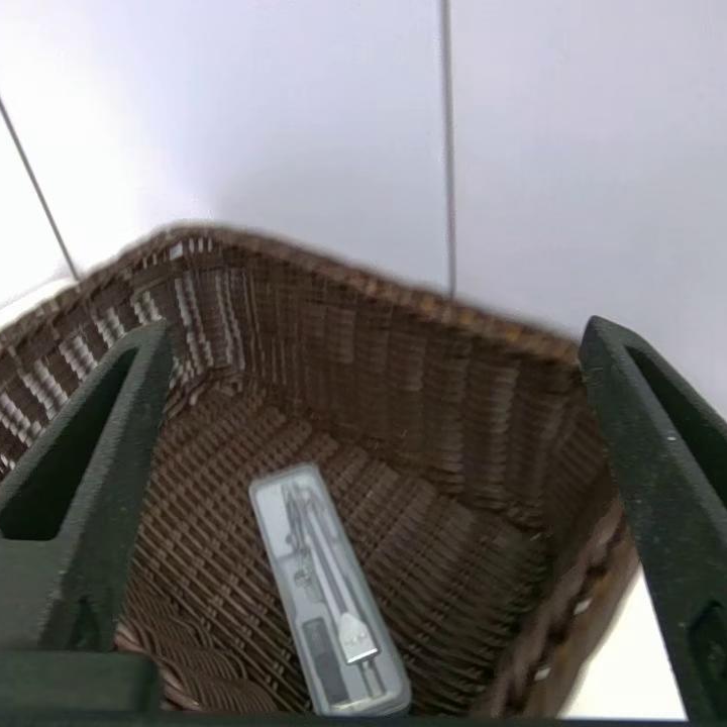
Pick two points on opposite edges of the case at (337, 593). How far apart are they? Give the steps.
Real span ≈ 3.7 cm
Edges: (285, 609), (368, 584)
Span in pixels = sqrt((368 - 285)^2 + (609 - 584)^2) = 87 px
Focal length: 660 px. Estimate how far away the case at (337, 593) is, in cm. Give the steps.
Depth = focal length * real span / span in pixels = 660 * 3.7 / 87 = 28.1 cm
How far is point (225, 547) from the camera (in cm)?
33.1
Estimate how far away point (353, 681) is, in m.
0.247
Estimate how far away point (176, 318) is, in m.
0.402
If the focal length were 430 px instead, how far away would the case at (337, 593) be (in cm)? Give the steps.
Depth = focal length * real span / span in pixels = 430 * 3.7 / 87 = 18.3 cm
